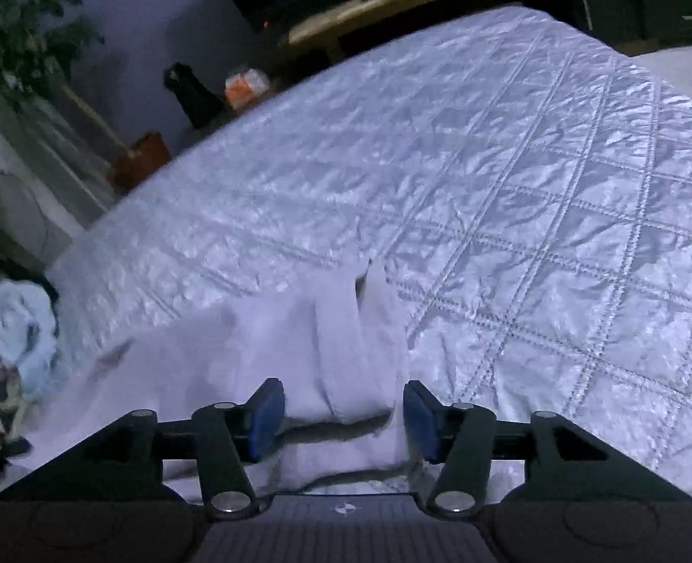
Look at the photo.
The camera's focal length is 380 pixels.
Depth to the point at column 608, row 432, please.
131 millimetres

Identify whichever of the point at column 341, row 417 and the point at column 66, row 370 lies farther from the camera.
the point at column 66, row 370

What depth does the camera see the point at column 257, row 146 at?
471 millimetres

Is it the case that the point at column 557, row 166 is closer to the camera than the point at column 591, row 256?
no

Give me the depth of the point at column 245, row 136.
514 millimetres

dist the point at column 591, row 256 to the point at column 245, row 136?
480 millimetres

